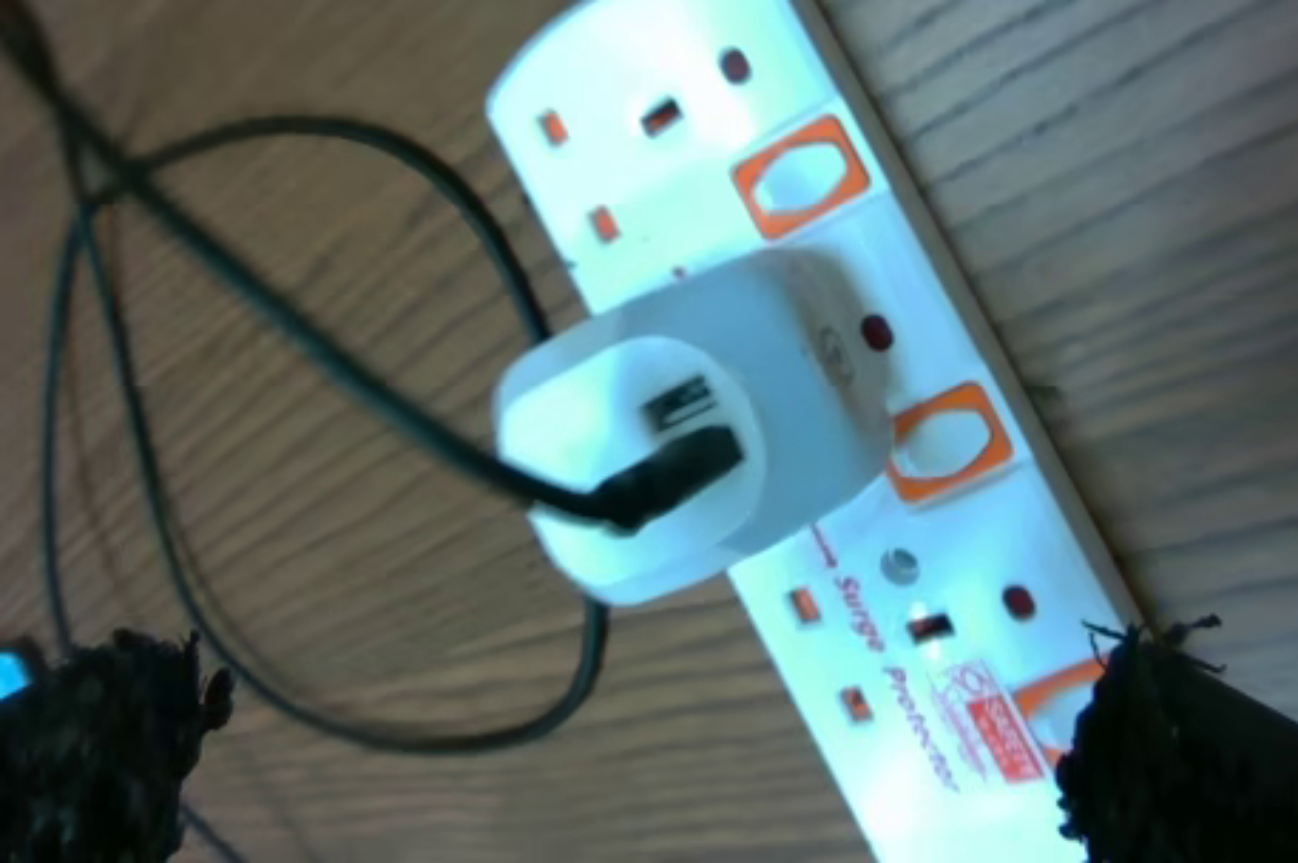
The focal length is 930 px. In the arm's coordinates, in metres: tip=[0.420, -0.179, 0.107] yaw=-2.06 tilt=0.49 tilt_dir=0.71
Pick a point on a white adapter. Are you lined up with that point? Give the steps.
White adapter: pixel (725, 350)
Going straight down, the gripper lands at: (813, 492)
Gap right in the image ≈ -0.014 m
Gap up in the image ≈ 0.021 m
Image right, in the arm's axes = (cos(yaw), sin(yaw)) = (cos(-2.06), sin(-2.06)) = (-0.470, -0.883)
Image up, in the arm's axes = (-sin(yaw), cos(yaw)) = (0.883, -0.470)
Move = gap right * image right + gap up * image up = -0.014 * (-0.470, -0.883) + 0.021 * (0.883, -0.470) = (0.025, 0.002) m
Target = tip + move = (0.420, -0.179) + (0.025, 0.002) = (0.445, -0.177) m
Distance to move = sqrt(0.025^2 + 0.002^2) = 0.025 m
Lined up (within 0.02 m)? 0.025 >= 0.02, so no
